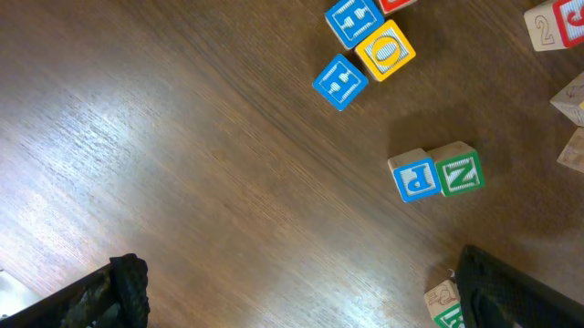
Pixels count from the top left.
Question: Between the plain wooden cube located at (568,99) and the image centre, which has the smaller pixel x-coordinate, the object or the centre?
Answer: The centre.

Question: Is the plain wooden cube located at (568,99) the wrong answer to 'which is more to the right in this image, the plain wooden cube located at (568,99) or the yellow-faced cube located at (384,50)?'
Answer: No.

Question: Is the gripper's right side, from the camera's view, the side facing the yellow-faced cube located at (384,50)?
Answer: Yes.

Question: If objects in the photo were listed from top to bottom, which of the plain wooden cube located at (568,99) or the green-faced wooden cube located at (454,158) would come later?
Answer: The green-faced wooden cube.

